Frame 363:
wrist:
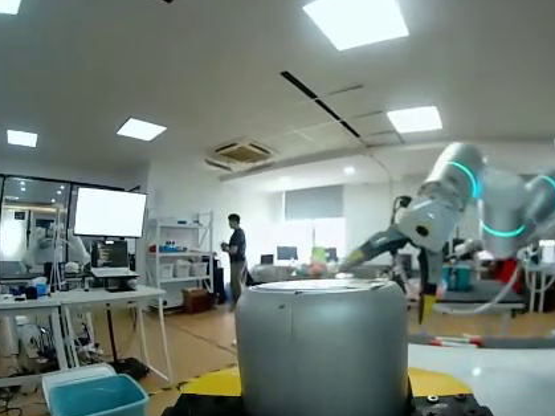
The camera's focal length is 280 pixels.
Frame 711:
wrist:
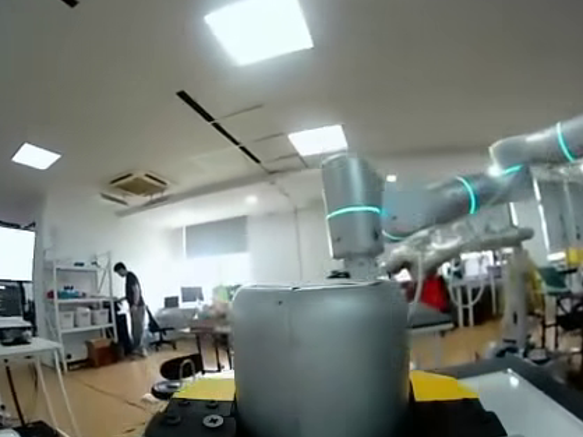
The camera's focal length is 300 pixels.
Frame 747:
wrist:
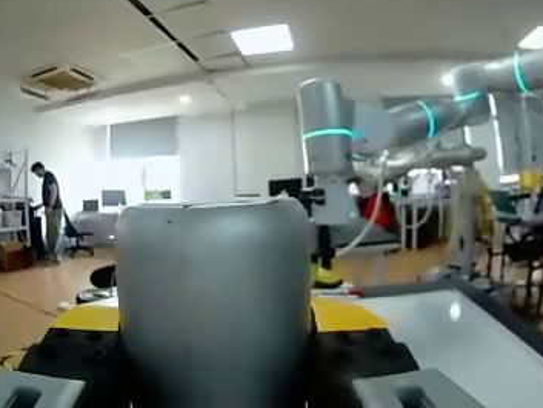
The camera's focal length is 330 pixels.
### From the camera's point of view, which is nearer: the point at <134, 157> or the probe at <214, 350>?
the probe at <214, 350>

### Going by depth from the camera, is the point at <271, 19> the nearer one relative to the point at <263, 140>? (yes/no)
yes

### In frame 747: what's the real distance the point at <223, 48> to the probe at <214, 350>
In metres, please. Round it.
3.7 m

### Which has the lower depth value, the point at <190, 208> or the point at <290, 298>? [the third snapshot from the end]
the point at <290, 298>

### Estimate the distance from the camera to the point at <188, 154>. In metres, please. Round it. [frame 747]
5.0 m

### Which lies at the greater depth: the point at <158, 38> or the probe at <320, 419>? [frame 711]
the point at <158, 38>

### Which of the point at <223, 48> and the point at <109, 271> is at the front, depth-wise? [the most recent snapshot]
the point at <109, 271>

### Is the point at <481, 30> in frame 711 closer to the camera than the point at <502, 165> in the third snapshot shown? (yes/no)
yes

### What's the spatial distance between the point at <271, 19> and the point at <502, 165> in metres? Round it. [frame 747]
4.2 m

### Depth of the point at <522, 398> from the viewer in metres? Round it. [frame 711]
0.3 m

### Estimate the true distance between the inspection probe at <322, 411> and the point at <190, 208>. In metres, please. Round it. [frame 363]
5.3 m

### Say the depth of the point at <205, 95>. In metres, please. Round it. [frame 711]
2.4 m

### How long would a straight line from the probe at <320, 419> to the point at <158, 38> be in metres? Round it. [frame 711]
2.2 m

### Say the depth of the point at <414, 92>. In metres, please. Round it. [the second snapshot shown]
2.5 m

